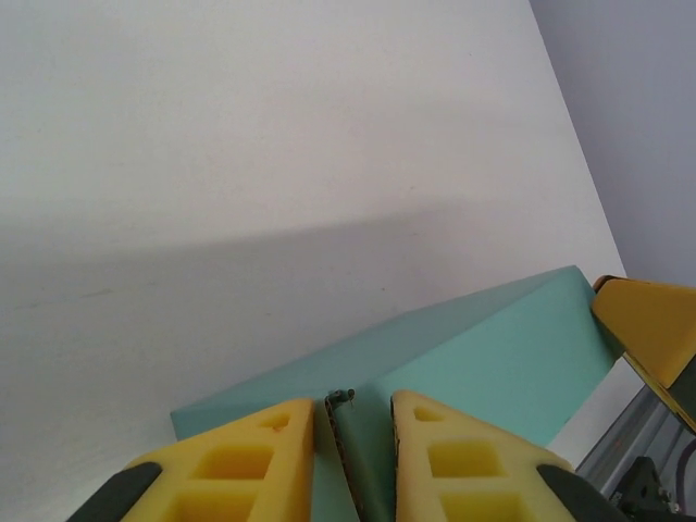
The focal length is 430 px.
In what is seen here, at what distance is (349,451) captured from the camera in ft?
0.267

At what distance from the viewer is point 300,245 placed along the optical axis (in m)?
0.207

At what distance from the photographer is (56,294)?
0.459ft

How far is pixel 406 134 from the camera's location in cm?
28.2

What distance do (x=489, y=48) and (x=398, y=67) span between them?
0.509 ft

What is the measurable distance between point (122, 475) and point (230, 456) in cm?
1.7

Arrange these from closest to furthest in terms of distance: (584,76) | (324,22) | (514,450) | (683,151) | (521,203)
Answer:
(514,450), (324,22), (521,203), (683,151), (584,76)

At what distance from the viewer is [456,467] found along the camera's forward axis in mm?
72

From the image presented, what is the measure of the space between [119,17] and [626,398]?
48.3cm

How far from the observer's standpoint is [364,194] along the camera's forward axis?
24.3cm

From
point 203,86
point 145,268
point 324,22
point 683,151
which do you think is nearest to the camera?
point 145,268

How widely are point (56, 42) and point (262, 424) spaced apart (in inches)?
6.59

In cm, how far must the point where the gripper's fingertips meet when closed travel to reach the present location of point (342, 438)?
1.1

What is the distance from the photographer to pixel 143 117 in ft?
0.568

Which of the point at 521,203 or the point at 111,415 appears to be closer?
the point at 111,415

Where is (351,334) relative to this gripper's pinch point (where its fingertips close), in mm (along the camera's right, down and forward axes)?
(2, 2, 119)

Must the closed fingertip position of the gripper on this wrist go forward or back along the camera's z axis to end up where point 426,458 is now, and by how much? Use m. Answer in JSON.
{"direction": "back", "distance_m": 0.027}

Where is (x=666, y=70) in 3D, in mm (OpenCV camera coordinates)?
(380, -226, 499)

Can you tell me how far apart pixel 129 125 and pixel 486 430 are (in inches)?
6.61

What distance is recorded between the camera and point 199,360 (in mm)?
164

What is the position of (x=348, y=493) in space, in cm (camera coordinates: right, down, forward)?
(0.1, 4.5, 8.2)

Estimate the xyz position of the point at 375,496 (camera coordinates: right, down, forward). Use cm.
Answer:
(0.6, 4.4, 7.9)

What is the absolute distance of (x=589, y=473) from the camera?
324 mm

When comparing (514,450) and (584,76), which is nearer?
(514,450)

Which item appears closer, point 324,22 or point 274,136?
point 274,136

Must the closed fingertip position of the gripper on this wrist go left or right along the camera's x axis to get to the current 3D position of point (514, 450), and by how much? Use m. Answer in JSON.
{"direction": "right", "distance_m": 0.025}

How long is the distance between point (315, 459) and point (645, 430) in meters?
0.449
